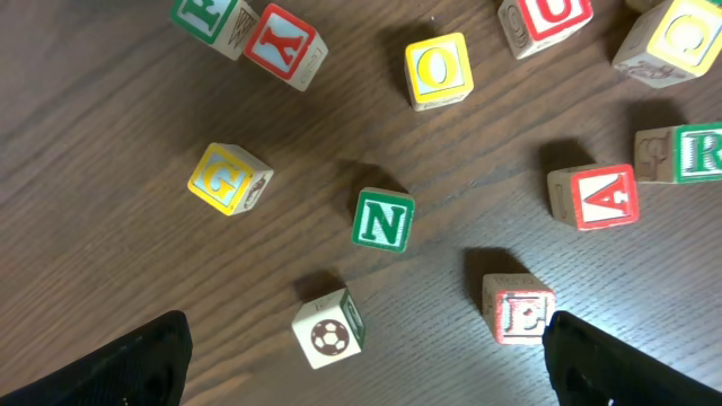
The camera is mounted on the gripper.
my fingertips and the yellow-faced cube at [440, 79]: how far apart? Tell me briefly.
About 0.135 metres from the yellow-faced cube at [440, 79].
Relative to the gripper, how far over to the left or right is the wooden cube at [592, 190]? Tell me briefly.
About 0.115 metres right.
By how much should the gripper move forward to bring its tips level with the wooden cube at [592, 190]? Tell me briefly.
0.096 metres ahead.
